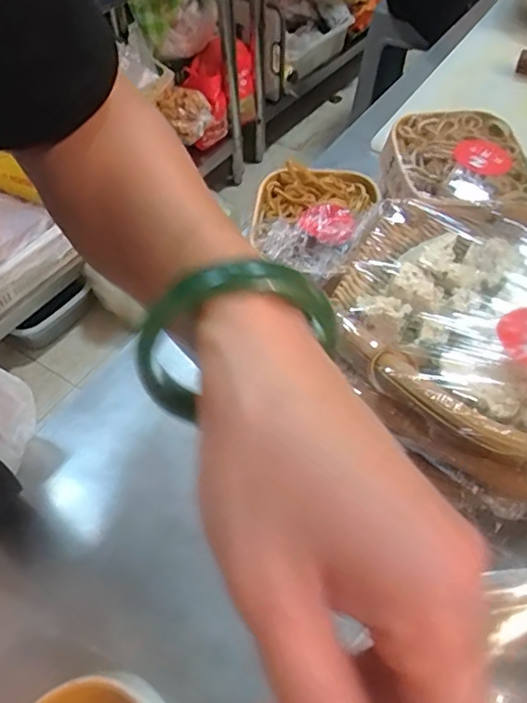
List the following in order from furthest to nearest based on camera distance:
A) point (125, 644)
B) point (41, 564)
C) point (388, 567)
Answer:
point (41, 564), point (125, 644), point (388, 567)

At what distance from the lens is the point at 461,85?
2.756 ft

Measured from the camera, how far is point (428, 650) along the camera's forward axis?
11.1cm

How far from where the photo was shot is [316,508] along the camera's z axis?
0.418ft

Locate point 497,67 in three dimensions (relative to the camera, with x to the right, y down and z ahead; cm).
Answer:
(31.7, -38.5, 77.3)

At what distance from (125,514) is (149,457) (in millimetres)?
43

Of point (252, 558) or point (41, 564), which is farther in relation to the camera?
point (41, 564)

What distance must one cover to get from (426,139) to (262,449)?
47.5 centimetres

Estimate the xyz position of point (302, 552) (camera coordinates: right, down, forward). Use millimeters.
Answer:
(8, 43, 126)

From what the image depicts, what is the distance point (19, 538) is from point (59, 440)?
71 millimetres

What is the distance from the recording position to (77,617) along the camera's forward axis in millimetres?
361

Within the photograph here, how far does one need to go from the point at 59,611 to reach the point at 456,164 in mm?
463

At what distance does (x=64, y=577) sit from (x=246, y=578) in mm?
295

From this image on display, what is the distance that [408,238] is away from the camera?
434 millimetres

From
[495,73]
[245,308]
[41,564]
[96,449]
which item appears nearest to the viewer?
[245,308]

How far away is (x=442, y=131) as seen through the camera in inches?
21.13

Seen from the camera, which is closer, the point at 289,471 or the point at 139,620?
the point at 289,471

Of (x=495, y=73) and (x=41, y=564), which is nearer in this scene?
(x=41, y=564)

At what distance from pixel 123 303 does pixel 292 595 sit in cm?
136.2

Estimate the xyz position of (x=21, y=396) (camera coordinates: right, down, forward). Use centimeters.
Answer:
(-16.4, 3.0, 39.1)

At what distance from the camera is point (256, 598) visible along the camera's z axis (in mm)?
128

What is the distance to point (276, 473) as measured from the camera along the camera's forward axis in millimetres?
133

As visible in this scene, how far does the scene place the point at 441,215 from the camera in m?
0.413
